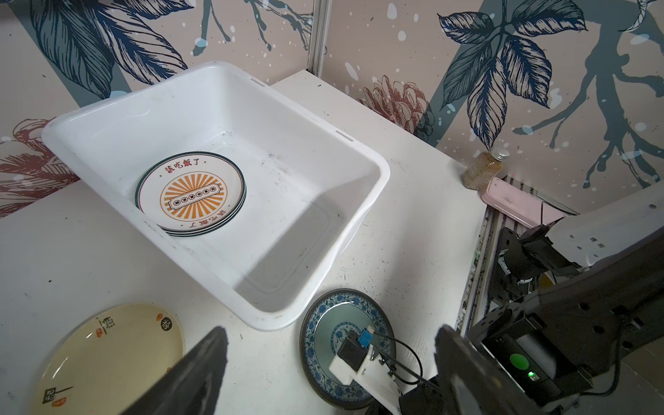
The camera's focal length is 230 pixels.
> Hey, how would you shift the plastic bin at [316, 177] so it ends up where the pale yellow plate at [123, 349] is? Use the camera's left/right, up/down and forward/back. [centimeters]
24.9 centimetres left, 23.5 centimetres down and 19.8 centimetres back
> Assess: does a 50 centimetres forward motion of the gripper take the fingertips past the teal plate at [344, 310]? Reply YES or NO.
YES
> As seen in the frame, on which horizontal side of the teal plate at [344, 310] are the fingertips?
Left
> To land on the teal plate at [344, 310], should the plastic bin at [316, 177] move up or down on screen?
Down
